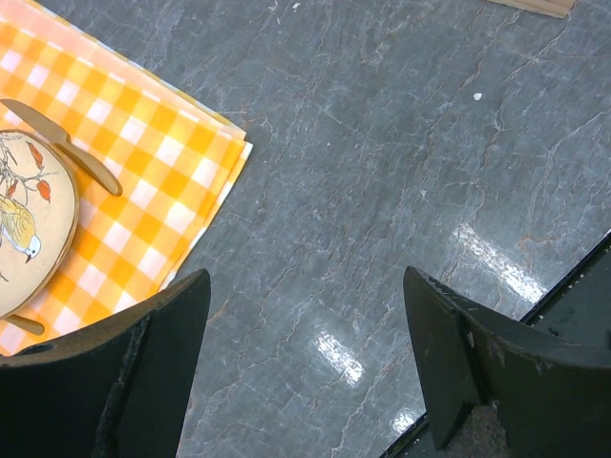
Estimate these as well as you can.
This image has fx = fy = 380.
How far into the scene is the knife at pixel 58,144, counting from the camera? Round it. Approximately 41cm.
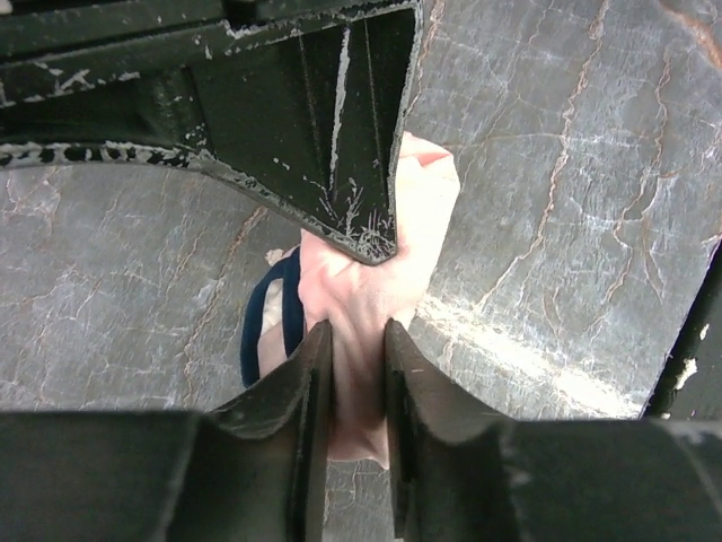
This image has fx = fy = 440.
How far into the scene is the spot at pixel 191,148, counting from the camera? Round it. Approximately 8cm.
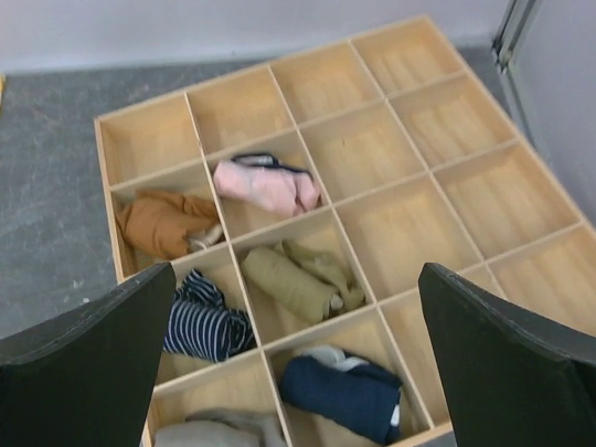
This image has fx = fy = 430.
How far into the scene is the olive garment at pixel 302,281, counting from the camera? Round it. Approximately 41cm.
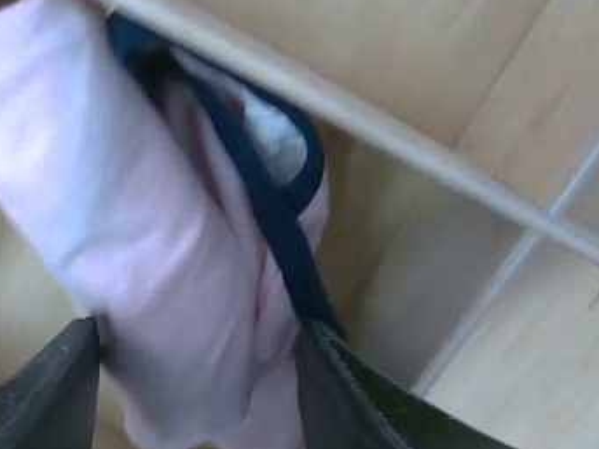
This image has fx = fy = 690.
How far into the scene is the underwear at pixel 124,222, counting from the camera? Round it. Approximately 12cm.
